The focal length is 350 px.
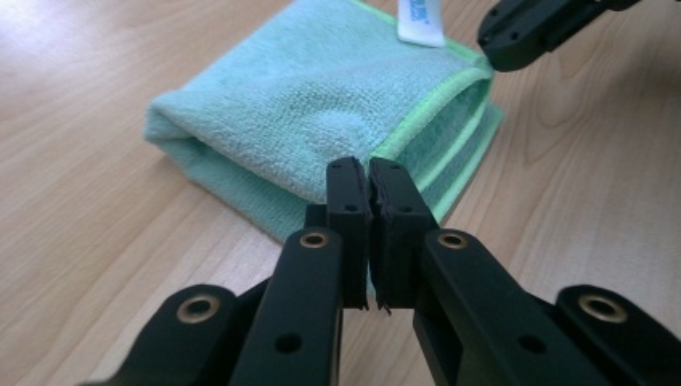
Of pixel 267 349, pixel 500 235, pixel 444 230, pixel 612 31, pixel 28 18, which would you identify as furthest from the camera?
pixel 612 31

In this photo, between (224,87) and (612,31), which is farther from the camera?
(612,31)

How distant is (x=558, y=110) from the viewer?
19.2 centimetres

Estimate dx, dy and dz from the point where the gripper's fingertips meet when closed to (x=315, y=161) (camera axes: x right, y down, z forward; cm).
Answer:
(-1.3, -0.6, 1.0)

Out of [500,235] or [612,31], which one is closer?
[500,235]

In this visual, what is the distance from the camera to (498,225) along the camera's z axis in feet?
0.519

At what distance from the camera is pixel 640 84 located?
0.669 ft

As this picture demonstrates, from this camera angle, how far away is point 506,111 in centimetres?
18.9

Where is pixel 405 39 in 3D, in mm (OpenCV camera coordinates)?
(32, -75, 170)

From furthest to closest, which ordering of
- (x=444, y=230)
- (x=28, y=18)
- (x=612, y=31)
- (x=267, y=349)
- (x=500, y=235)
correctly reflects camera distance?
(x=612, y=31)
(x=28, y=18)
(x=500, y=235)
(x=444, y=230)
(x=267, y=349)

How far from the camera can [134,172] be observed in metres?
0.161

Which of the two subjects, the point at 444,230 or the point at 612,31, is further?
the point at 612,31

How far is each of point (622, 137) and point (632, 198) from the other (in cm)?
3.8

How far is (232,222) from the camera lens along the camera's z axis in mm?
152

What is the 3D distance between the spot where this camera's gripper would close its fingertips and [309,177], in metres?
0.017

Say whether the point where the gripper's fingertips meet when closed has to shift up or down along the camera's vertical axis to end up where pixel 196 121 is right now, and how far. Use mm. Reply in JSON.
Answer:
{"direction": "up", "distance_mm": 22}

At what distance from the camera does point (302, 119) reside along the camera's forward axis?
12.9 cm

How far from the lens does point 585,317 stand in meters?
0.056

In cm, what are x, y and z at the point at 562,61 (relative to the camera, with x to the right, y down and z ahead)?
(13.4, -7.9, 20.9)

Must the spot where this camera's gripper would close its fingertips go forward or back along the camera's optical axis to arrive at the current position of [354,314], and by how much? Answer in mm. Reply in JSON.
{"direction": "forward", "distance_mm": 30}

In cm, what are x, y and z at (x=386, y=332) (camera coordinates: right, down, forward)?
(1.8, 5.4, 13.5)

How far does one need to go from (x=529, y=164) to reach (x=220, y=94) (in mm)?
148

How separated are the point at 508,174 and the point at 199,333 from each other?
0.160 meters

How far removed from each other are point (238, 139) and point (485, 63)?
4.20 inches

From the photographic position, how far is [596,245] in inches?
6.16

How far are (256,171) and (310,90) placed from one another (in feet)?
0.125

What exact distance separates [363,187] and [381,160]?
0.017m
